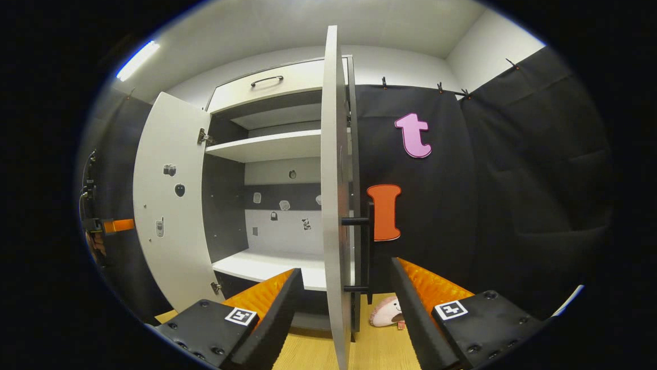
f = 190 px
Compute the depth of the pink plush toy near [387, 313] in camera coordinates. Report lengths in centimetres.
51.3 centimetres
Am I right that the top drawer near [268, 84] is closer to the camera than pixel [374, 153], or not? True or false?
true
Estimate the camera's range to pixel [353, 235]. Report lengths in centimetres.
41.4 centimetres
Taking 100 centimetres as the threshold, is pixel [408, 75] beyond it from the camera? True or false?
true
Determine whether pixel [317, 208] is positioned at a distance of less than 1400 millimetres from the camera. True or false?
true
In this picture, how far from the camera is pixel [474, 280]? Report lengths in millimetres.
646 millimetres
